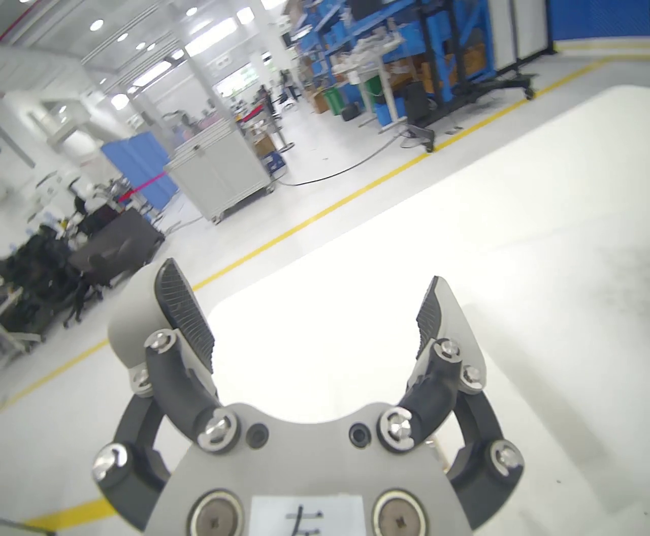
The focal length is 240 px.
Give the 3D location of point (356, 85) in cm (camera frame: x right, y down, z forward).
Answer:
(68.0, -308.0, 396.3)

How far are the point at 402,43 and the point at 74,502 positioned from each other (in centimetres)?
453.1

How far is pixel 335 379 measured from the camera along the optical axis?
0.290 m

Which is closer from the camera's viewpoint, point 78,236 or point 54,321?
point 78,236

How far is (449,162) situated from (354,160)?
1089 mm

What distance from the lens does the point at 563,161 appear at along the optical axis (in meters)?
0.350

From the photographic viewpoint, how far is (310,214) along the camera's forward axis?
7.234 ft

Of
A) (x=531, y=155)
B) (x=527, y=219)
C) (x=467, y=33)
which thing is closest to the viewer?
(x=527, y=219)

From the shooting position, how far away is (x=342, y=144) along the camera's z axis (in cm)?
322.5

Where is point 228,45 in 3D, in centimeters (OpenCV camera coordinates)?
(-209.7, -536.7, 551.8)

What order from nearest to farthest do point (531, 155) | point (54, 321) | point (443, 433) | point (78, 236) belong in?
1. point (443, 433)
2. point (531, 155)
3. point (78, 236)
4. point (54, 321)

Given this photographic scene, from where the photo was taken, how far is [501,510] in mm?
160

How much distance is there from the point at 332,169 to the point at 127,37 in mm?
2391

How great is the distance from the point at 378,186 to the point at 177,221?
12.694 feet

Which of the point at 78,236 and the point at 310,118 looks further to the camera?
the point at 310,118

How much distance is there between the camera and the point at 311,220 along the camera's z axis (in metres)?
2.137

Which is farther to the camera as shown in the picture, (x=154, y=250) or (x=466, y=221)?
(x=154, y=250)

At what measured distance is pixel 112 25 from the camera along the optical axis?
4.017 metres

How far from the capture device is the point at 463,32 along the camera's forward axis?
212.0cm

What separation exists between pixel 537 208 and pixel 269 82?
26.137 ft

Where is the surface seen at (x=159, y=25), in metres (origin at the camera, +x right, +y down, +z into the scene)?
(-1.568, -2.442, 2.198)

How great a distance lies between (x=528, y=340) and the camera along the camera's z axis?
0.226m

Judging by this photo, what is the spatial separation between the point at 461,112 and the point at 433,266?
2.779m
